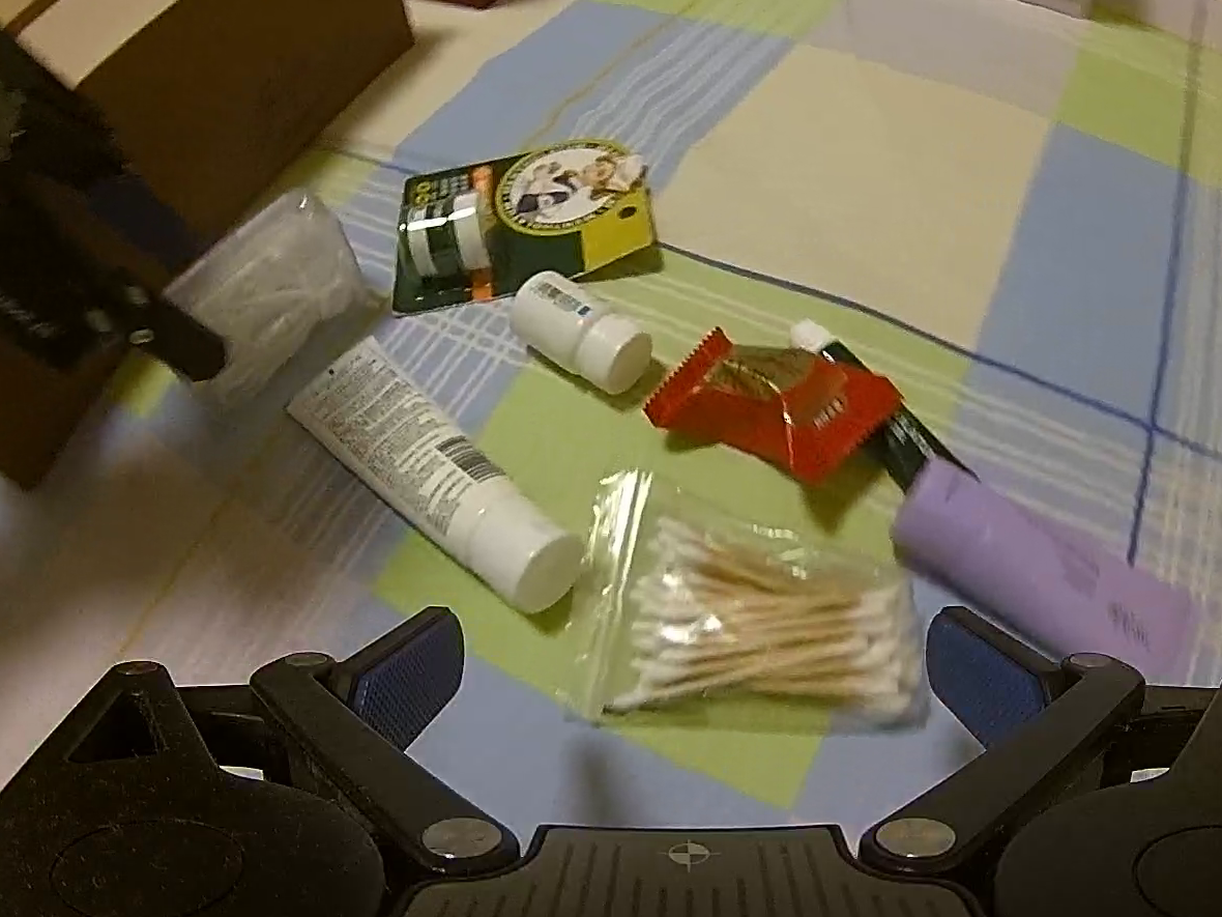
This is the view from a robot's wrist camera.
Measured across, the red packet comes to 35 mm.
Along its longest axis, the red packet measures 64 mm.
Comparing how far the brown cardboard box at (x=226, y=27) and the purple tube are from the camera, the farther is the brown cardboard box.
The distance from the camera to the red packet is 224 mm.
